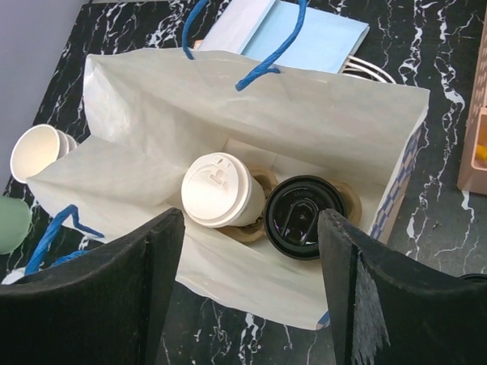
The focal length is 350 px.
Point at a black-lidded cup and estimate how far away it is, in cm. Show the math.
Position in the image: (302, 217)
Edge pixels: (277, 249), (326, 181)
Apparent size = √((326 - 277)² + (249 - 181)²) = 84 px
True size ≈ 8.8 cm
Depth = focal length × true size / apparent size = 350 × 8.8 / 84 = 36.7 cm
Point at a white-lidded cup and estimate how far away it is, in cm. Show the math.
Position in the image: (221, 188)
Edge pixels: (180, 191), (262, 188)
Apparent size = √((262 - 180)² + (191 - 188)²) = 82 px
True size ≈ 9.9 cm
Depth = focal length × true size / apparent size = 350 × 9.9 / 82 = 42.3 cm
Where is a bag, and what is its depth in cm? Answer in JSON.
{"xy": [166, 138], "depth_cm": 38.5}
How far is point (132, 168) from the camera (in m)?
0.35
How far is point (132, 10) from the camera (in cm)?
73.6
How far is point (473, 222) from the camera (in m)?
0.42
